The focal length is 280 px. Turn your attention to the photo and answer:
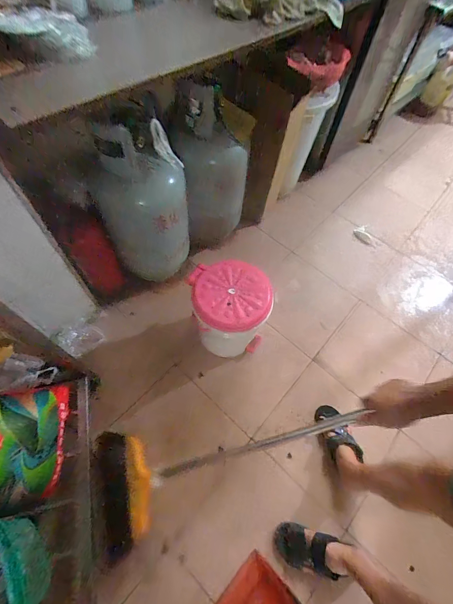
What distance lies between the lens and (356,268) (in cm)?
139.9

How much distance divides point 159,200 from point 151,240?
0.580ft

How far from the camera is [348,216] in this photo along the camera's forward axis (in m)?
1.62

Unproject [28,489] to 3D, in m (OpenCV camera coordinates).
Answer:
(-0.508, 0.481, 0.732)

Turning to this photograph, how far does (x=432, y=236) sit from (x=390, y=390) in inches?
57.30

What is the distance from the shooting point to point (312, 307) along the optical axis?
130.8cm

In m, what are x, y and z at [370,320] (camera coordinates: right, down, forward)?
(0.656, 0.085, 1.284)

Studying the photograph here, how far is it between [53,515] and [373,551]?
3.293 ft

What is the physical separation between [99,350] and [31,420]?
1.184 ft

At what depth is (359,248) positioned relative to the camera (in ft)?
4.87

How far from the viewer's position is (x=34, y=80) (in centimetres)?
66.9

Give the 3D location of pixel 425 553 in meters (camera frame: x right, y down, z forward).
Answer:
(0.637, 0.804, 0.888)

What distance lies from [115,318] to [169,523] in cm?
76.6

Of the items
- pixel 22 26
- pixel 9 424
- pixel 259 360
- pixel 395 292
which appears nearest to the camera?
pixel 22 26

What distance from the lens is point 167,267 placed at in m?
1.26

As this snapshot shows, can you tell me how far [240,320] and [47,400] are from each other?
609 mm

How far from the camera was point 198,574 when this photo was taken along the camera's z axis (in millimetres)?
852

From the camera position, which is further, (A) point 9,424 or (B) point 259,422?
(B) point 259,422

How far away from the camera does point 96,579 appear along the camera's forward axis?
2.545 ft

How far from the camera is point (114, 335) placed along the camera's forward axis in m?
1.18

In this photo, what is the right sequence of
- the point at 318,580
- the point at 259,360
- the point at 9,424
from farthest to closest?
the point at 259,360 → the point at 318,580 → the point at 9,424

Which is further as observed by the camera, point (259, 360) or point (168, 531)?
point (259, 360)

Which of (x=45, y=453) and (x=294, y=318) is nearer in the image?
(x=45, y=453)
